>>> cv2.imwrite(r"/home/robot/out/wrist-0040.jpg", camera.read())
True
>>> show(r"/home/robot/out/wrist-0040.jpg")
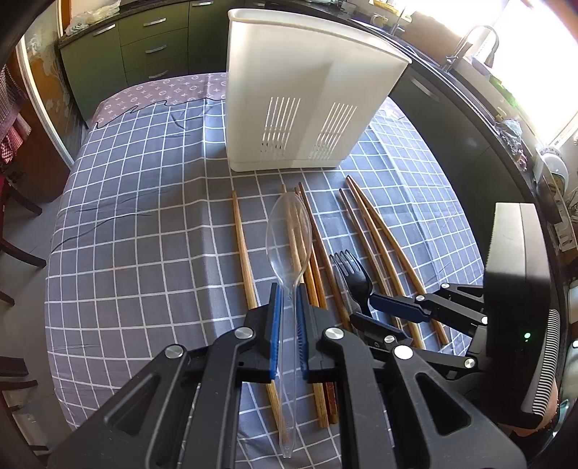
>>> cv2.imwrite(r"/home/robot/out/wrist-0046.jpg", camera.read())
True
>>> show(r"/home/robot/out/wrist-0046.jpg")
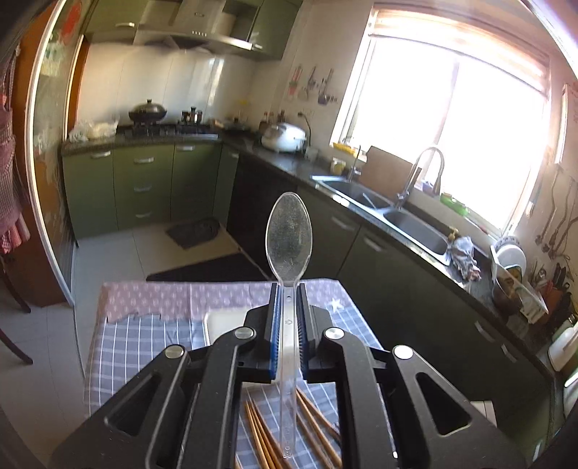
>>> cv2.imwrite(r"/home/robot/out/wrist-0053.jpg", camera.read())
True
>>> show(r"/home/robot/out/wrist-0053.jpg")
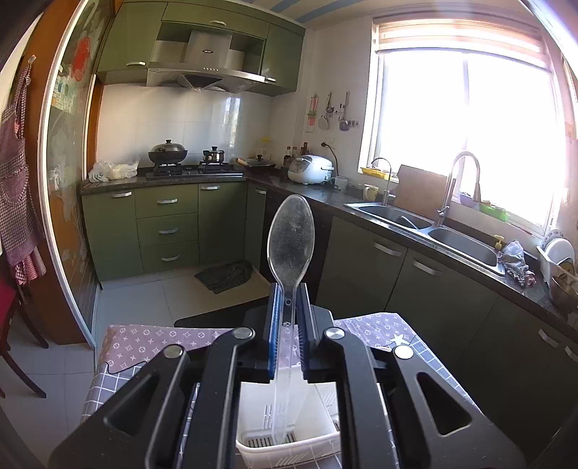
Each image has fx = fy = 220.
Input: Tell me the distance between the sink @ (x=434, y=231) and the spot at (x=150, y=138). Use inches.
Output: I'd say 84.0 inches.
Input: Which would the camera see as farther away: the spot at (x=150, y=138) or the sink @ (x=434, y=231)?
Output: The farther one is the spot at (x=150, y=138).
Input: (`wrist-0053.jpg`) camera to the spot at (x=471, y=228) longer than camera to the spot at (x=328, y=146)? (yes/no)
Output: No.
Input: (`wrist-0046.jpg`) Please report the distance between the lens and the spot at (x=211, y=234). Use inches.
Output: Somewhere near 72.4 inches.
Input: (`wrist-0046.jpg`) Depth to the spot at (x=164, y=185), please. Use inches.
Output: Approximately 58.6 inches.
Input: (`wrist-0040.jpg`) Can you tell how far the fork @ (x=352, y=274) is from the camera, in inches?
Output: I'd estimate 7.8 inches.
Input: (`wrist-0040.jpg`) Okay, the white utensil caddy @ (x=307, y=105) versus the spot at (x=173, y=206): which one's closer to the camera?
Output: The white utensil caddy @ (x=307, y=105) is closest.
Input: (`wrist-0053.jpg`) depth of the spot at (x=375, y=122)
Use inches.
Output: 55.1 inches.
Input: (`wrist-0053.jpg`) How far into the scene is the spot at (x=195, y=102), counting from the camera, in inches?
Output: About 64.3 inches.
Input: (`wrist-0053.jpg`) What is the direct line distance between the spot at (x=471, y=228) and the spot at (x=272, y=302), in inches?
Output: The distance is about 51.6 inches.
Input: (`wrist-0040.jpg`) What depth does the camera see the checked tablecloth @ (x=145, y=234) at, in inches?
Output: The camera is 7.0 inches from the checked tablecloth @ (x=145, y=234).
